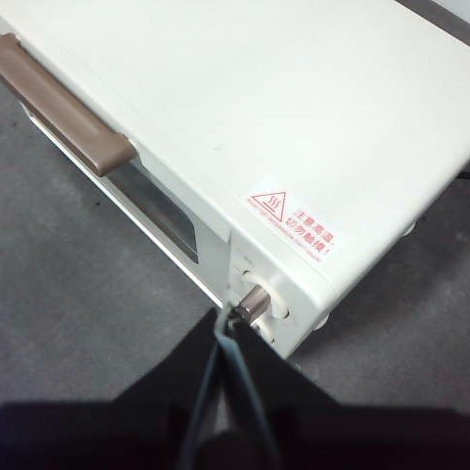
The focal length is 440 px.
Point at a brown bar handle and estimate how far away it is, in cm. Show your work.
Location: (104, 149)
Edge pixels: (38, 118), (66, 90)
Size in the image = sqrt((66 - 38)^2 + (118 - 90)^2) = 40 px
True size: about 2.4 cm
Depth = focal length * true size / size in the image = 440 * 2.4 / 40 = 26.4 cm
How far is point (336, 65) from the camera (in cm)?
27.3
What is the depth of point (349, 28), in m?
0.286
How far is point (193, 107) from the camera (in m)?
0.255
